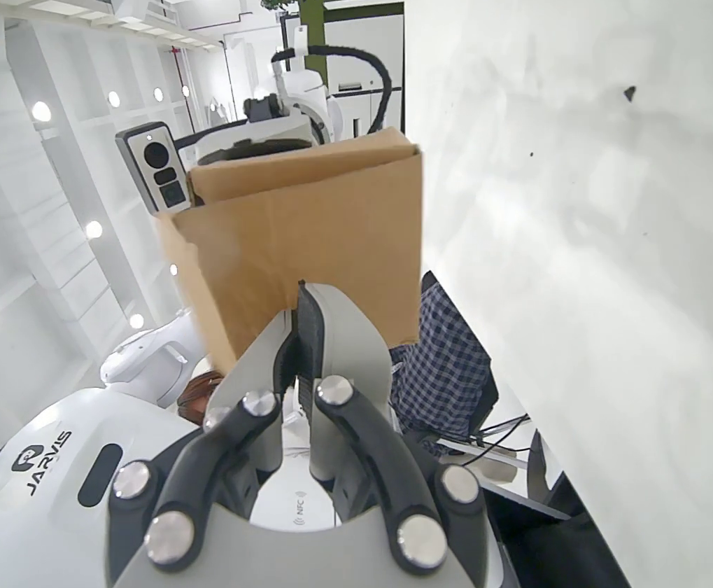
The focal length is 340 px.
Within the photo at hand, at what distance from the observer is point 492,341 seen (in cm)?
40.3

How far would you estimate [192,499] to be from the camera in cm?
5.5

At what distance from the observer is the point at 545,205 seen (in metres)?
0.277

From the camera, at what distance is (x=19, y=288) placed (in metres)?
3.298

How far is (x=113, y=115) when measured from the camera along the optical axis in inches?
171.67

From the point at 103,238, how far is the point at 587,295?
5.517m

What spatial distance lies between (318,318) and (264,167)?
0.061 m

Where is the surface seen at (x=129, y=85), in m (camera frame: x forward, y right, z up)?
(4.679, -3.507, 3.264)

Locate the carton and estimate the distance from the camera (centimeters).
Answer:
[299,231], 12.8 centimeters

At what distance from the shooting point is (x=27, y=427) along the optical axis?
33.8 centimetres

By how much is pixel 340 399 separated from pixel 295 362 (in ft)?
0.112

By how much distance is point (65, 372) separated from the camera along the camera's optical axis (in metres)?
3.786

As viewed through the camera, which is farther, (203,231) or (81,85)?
(81,85)

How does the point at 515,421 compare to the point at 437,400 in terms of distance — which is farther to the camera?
the point at 515,421

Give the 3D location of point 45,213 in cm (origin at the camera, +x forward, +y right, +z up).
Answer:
(354.0, -380.4, 100.9)

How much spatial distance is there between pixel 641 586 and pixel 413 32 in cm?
65.2

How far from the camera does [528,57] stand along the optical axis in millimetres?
266

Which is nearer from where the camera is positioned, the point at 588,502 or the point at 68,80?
the point at 588,502
